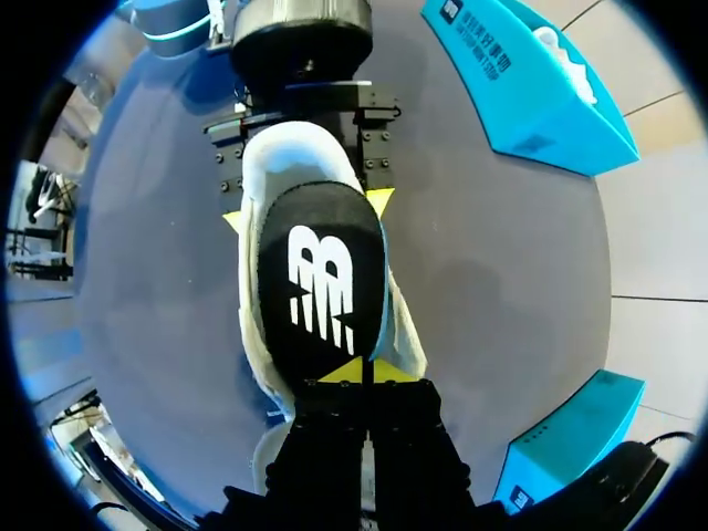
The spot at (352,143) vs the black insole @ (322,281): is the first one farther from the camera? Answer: yes
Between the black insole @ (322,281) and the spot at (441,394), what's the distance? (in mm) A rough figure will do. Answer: 191 mm
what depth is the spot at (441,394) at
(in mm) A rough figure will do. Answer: 211 mm
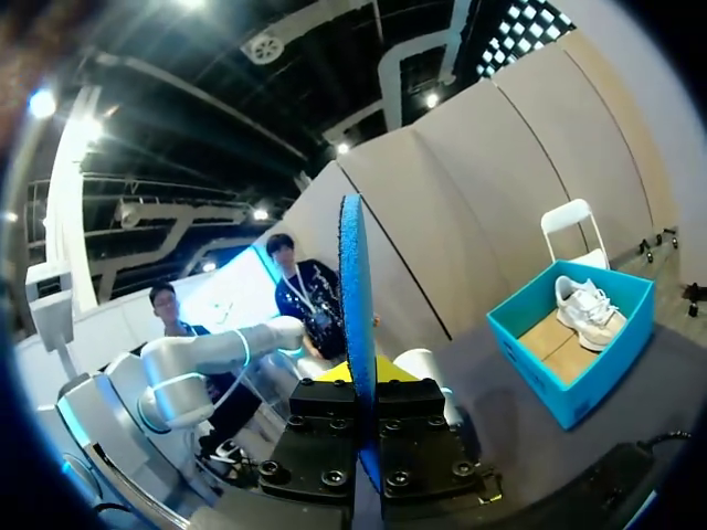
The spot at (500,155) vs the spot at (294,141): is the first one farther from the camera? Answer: no
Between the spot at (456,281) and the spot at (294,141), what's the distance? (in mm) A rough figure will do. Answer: 4005 mm
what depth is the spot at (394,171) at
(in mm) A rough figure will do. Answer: 1531 mm
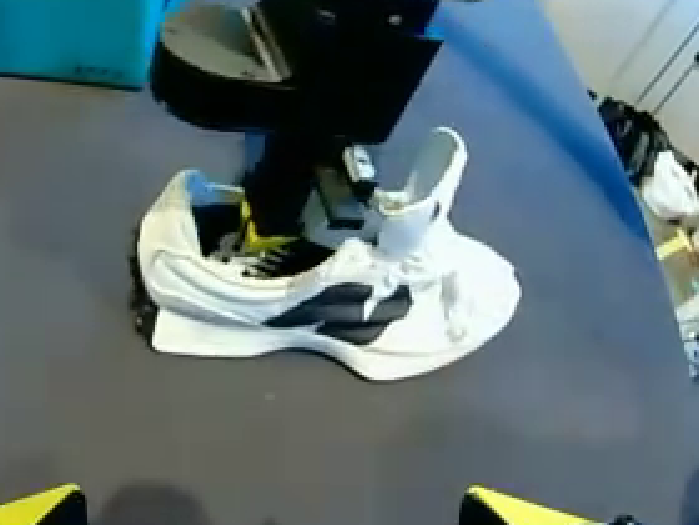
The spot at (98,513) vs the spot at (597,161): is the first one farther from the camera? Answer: no
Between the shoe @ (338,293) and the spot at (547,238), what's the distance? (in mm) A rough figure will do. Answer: 322 mm
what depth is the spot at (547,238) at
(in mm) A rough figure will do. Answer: 543 mm
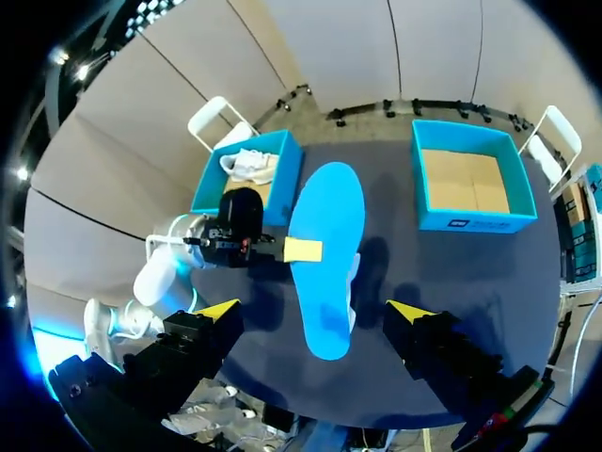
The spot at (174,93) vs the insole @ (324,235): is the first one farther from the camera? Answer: yes
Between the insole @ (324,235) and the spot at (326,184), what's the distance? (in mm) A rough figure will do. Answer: 65 mm
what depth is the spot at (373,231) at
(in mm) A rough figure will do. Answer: 558 mm
